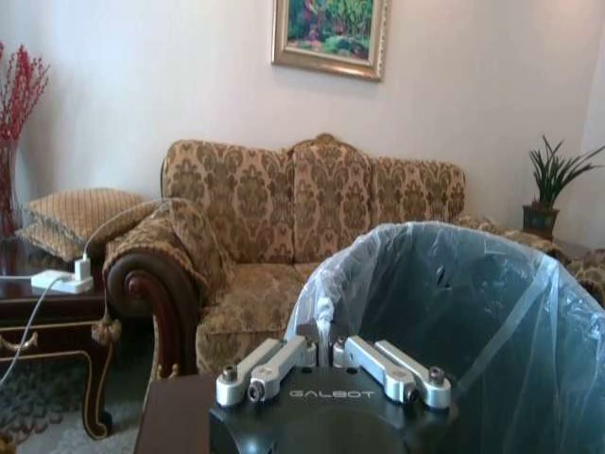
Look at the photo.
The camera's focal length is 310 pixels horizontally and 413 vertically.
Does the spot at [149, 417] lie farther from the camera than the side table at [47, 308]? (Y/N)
N.
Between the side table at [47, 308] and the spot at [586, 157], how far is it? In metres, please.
4.075 metres.
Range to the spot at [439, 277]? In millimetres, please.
308 millimetres.
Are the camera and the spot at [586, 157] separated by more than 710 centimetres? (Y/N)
N.
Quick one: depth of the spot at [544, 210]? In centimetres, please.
257.8 centimetres.
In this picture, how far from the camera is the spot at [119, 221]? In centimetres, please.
149.7 centimetres.
